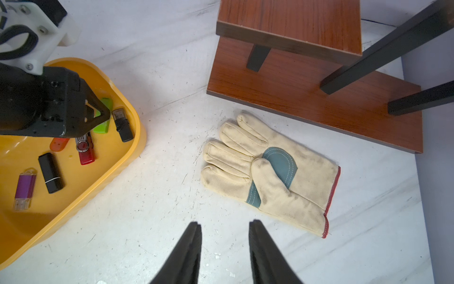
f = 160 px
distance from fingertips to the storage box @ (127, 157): 0.17 metres
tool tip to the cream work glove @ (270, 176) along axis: 0.16 metres
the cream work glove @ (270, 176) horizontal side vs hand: right
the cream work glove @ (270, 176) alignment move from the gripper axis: right by 0.08 metres, down by 0.09 metres
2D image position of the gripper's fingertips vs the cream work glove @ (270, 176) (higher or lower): lower
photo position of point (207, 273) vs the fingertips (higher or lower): lower
